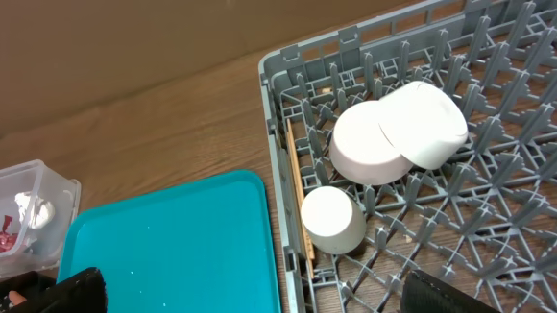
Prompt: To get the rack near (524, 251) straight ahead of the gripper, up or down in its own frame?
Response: Down

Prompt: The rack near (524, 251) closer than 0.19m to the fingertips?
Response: No

